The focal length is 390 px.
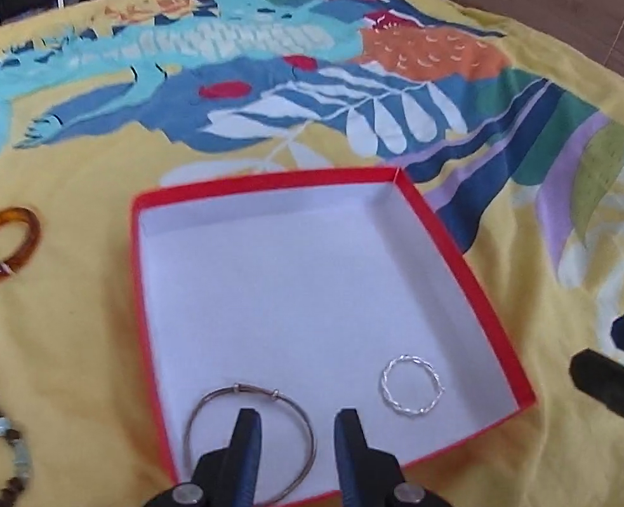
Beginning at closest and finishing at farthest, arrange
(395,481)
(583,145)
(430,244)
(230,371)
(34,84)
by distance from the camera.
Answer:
(395,481)
(230,371)
(430,244)
(583,145)
(34,84)

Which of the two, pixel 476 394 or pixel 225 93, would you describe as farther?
pixel 225 93

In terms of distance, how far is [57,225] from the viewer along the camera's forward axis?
0.263 m

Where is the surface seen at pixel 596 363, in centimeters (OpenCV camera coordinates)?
(11.5, 3.8, 12.1)

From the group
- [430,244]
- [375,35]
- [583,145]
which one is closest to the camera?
[430,244]

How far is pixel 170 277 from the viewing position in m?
0.247

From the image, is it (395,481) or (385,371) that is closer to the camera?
(395,481)

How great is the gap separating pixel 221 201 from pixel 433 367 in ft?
0.597

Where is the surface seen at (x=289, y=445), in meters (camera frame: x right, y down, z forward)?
(-0.012, 0.101, 0.189)

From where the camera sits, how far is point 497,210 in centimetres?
32.9

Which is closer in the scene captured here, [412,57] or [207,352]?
[207,352]

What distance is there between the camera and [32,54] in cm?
52.1

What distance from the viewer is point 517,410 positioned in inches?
7.33

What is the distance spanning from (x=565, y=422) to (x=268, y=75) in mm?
487

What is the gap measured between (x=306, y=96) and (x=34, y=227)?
1.013 ft

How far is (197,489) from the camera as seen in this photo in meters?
0.071

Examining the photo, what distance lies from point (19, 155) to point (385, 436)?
16.73 inches

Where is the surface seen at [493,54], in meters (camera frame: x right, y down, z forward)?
(0.269, -0.308, 0.487)

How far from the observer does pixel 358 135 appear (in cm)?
38.9

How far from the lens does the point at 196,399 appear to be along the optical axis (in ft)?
0.647

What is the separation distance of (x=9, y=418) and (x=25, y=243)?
5.61 inches

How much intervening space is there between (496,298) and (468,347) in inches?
2.42

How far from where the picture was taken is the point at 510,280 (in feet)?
0.933
